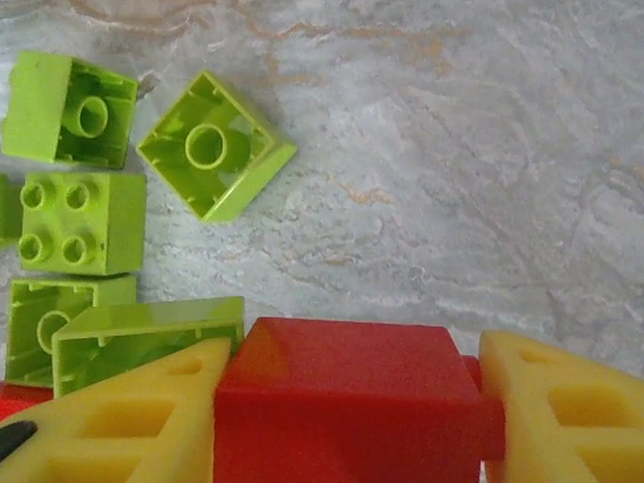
[request] Reading the photo right to left like a line of Arabic text, do you come to the lime green lego at (215, 150) after or before the photo's centre? Return JSON.
[reply] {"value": "after"}
[request] To reach the lime green lego at (215, 150) from the image centre, should the gripper move away from or towards the image's left edge? Return JSON.
[reply] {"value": "towards"}
[request] If a pan meant to centre the green brick at (83, 219) went the wrong way, which edge of the view would the green brick at (83, 219) drift toward, left or right? Return JSON.
[reply] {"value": "left"}
